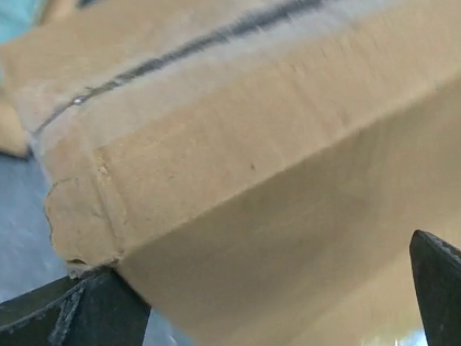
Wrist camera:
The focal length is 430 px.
Project the fingertip-to-box near (251, 123) vector onto the approach axis: how long is it (centimetres)? Leave out the unit.
1.5
If I wanted my jaws lined up with the box near (251, 123), how far would I slide sideways (centimetres)?
left 1.0
